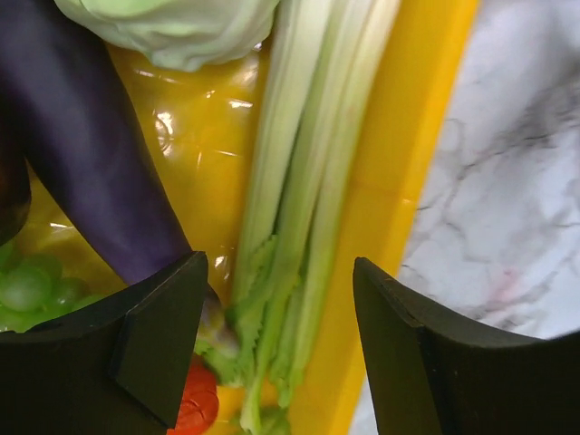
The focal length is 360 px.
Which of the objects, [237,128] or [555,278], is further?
[555,278]

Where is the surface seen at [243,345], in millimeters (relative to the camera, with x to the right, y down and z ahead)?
(-27, 68, 194)

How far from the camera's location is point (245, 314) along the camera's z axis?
19.1cm

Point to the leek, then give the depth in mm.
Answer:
(304, 163), 176 mm

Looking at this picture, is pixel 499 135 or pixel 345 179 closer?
pixel 345 179

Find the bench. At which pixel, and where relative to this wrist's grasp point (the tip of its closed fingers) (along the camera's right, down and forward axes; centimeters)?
[517, 181], offset (16.4, -4.7, 9.8)

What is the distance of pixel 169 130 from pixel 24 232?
8.9 cm

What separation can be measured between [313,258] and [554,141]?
0.647 ft

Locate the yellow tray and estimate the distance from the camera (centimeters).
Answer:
(412, 163), 15.3 centimeters

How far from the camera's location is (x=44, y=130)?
124mm

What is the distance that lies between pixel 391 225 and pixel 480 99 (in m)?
0.13

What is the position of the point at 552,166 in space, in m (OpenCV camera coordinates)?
(0.186, -0.040, 0.252)

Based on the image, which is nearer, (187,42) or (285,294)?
(187,42)

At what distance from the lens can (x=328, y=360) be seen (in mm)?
190

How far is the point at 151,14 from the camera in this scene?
10.5cm

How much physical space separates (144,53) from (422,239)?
19.5 cm

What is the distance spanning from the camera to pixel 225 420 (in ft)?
0.75

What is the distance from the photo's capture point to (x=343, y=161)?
0.18 metres

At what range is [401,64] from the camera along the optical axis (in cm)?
16.6

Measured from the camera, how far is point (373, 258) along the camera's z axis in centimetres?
16.7
